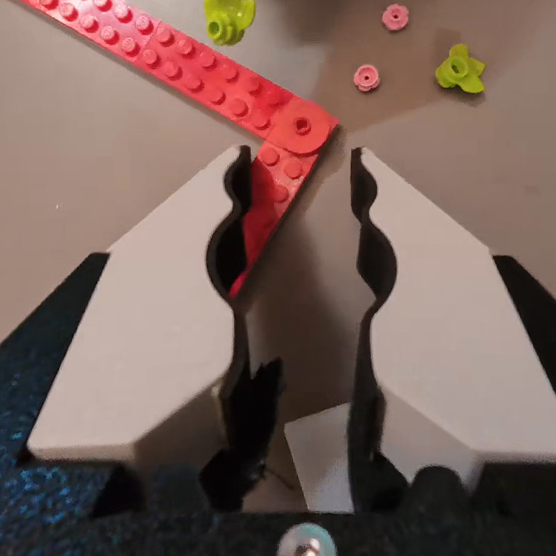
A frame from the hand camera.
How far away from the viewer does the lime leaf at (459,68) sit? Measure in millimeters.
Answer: 140 mm
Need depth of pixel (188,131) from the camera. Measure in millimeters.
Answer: 157 mm
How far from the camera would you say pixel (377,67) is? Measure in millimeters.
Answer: 148 mm
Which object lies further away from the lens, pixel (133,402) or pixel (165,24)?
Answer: pixel (165,24)
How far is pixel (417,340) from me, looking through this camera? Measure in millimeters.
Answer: 79 mm
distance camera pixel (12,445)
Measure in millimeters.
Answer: 69 mm
